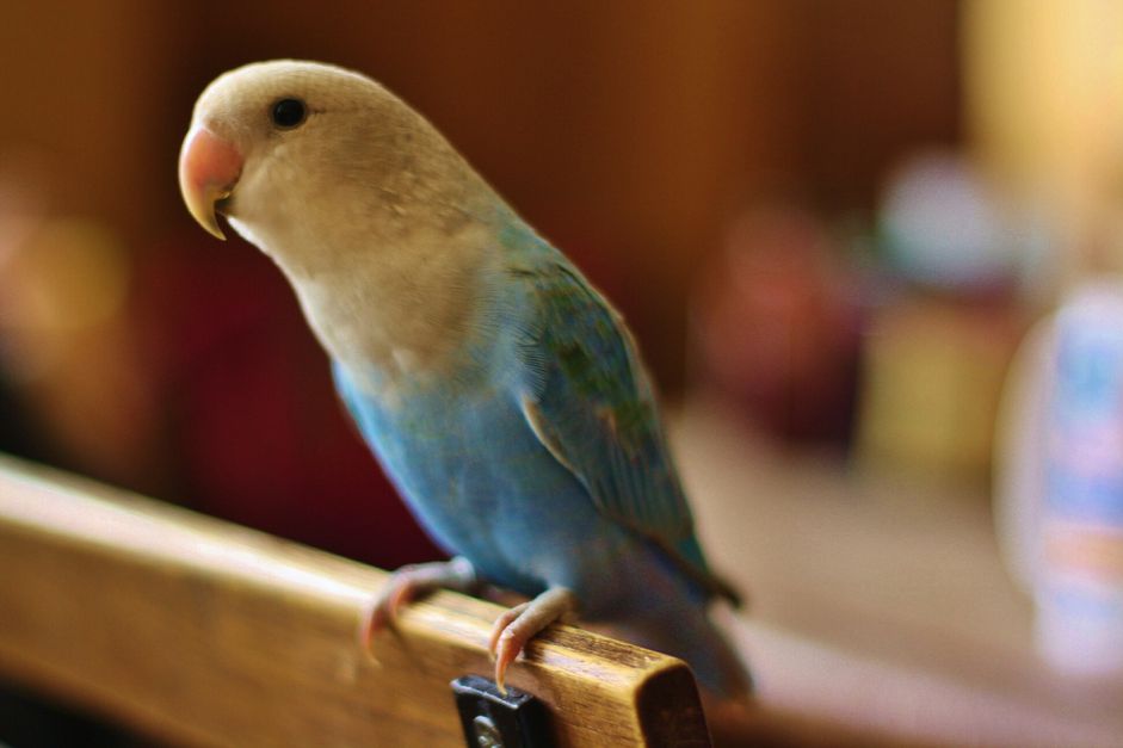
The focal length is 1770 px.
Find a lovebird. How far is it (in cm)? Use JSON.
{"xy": [466, 362], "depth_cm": 31.5}
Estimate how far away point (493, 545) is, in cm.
33.5
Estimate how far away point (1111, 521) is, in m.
0.47
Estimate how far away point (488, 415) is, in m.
0.32
